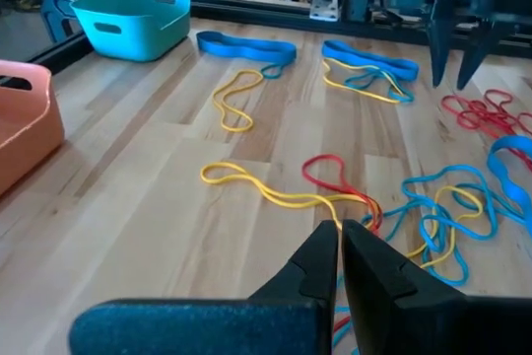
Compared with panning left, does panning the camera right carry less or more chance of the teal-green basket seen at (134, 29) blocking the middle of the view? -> less
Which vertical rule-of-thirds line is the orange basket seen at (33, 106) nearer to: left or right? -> left
